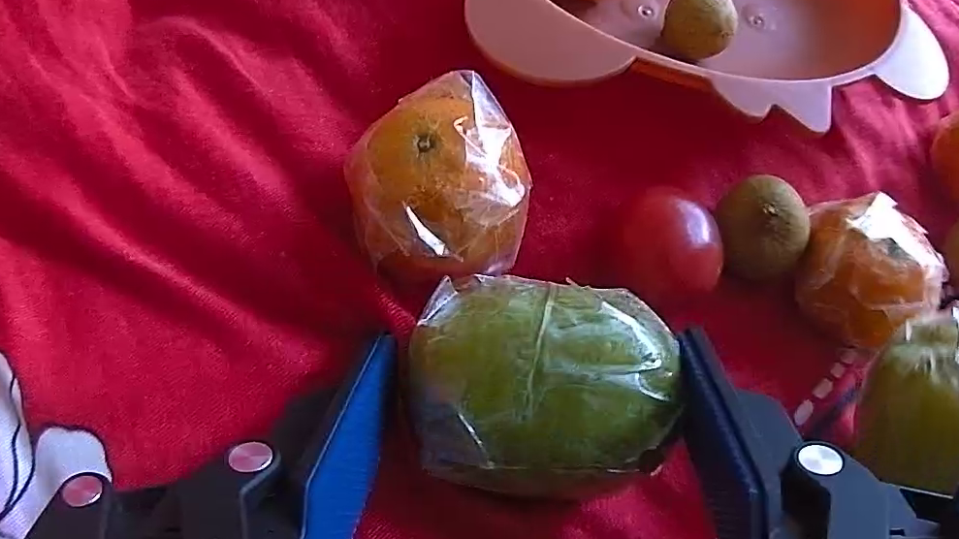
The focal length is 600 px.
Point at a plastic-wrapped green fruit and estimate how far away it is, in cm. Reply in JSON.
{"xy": [542, 405], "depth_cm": 9.6}
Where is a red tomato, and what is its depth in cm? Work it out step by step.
Location: (673, 240)
Endpoints: (668, 188), (668, 299)
Size in pixels = 299 − 188 = 111 px
Physical size ≈ 2.6 cm
Distance = focal length × physical size ÷ size in pixels = 600 × 2.6 ÷ 111 = 14.1 cm
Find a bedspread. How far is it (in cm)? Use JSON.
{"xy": [96, 66], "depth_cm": 13.8}
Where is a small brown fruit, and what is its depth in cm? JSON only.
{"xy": [697, 22], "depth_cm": 16.6}
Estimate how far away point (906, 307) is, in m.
0.13
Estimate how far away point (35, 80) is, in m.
0.12
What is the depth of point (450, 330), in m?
0.10
